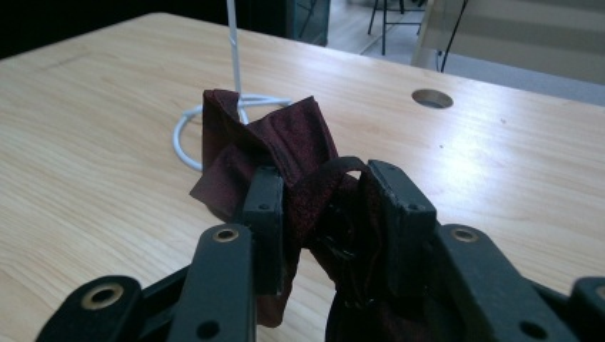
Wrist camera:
Could you tell me how far apart point (582, 30) and point (395, 143) really are?
Answer:
A string stretched from point (582, 30) to point (395, 143) would measure 1.341 m.
Give the depth of point (582, 30) relative to the camera.
Answer:
Point (582, 30) sits 1.134 m from the camera.
what is distance of point (421, 177) to the camera
Answer:
Measured from the camera, point (421, 177) is 0.272 m away.
Tell me the distance from the viewpoint to point (390, 213).
Answer:
Relative to the camera, point (390, 213) sits at a depth of 0.079 m.
dist point (421, 177) to point (54, 83)?
Answer:
The real-world distance between point (421, 177) and point (54, 83) is approximately 0.445 m.
